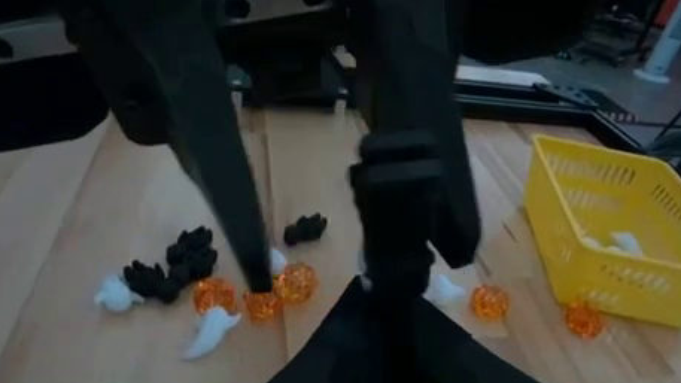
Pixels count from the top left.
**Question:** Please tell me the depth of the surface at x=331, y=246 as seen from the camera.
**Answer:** Approximately 331 millimetres

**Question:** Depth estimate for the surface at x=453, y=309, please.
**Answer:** Approximately 300 millimetres

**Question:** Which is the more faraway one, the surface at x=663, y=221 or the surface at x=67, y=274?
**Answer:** The surface at x=663, y=221

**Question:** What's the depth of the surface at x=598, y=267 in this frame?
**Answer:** Approximately 292 millimetres

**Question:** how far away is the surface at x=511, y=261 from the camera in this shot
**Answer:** Approximately 352 millimetres

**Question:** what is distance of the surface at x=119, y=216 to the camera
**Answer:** Approximately 318 millimetres

